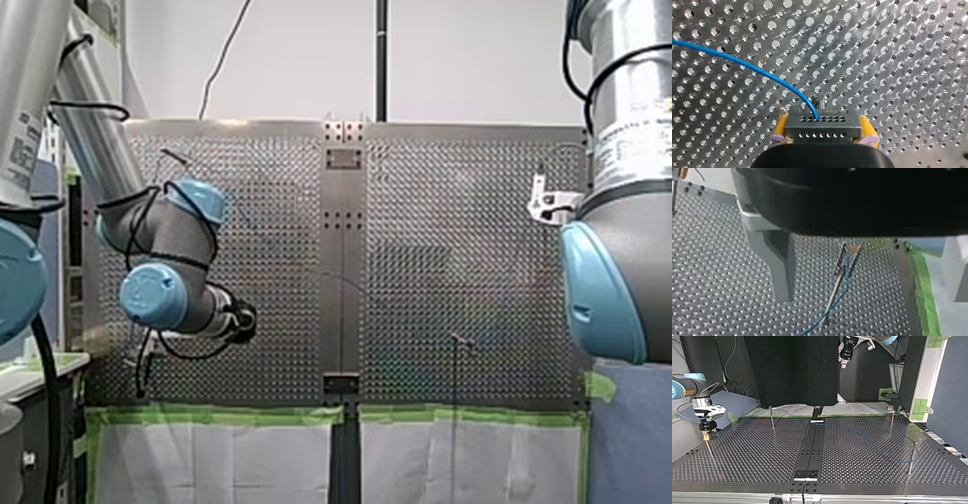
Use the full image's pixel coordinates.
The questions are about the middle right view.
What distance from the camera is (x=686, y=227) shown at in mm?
936

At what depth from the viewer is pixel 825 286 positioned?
900 millimetres

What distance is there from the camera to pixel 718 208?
1040mm

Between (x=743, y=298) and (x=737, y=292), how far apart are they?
0.058 feet

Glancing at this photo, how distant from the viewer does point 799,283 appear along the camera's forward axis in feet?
2.90

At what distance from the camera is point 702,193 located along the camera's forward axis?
3.531 feet

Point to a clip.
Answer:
(843, 274)

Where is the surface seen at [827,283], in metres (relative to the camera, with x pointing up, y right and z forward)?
(-0.065, 0.015, 0.912)

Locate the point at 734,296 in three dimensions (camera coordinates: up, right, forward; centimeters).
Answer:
(-8.0, -15.1, 79.5)

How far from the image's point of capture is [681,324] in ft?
2.30

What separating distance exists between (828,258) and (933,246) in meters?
0.41

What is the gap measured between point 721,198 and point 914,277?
49.4cm

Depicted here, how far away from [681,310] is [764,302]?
14.4 centimetres

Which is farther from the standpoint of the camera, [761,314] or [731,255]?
[731,255]

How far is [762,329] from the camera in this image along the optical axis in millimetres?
744

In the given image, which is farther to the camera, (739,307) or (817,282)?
(817,282)

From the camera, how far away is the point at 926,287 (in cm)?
100.7

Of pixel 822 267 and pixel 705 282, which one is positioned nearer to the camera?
pixel 705 282
